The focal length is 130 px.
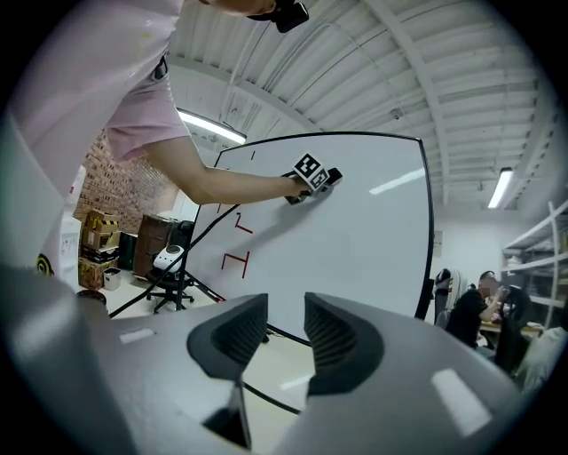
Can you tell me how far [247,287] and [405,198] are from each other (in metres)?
0.713

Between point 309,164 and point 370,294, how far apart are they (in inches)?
17.15

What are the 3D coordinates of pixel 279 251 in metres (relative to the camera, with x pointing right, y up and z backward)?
(-0.023, -0.095, -0.526)

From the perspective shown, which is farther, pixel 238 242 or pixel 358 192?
pixel 238 242

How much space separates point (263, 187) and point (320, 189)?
200 mm

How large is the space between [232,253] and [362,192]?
0.619 m

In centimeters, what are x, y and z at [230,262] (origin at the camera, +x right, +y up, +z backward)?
(-26.6, -16.8, -61.6)

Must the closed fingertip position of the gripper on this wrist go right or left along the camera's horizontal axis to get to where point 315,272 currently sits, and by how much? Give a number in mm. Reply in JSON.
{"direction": "right", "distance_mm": 114}

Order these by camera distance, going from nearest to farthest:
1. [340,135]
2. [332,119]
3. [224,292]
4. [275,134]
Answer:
[340,135]
[224,292]
[332,119]
[275,134]

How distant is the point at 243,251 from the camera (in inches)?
23.52

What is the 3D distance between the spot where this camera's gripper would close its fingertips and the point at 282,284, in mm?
417

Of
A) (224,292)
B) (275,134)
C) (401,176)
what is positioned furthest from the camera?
(275,134)

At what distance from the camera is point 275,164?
0.634m

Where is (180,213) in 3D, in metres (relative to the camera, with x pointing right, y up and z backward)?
(-4.267, 0.588, -4.675)

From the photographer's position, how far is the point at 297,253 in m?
0.495

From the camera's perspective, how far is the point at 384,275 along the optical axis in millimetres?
359

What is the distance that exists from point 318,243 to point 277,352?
4.961 feet

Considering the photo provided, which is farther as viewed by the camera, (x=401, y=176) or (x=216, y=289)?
(x=216, y=289)

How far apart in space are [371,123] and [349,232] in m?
1.955

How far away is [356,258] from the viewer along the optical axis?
41.0 centimetres

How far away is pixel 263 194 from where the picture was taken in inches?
13.01

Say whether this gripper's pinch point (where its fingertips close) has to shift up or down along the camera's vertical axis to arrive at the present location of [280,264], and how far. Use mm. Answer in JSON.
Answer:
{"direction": "down", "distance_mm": 88}

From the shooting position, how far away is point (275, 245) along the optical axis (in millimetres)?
538

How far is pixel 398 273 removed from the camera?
343 millimetres

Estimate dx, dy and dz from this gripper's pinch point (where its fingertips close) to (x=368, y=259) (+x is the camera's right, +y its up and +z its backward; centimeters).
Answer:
(28.1, -4.8, -28.6)

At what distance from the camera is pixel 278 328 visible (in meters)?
0.452
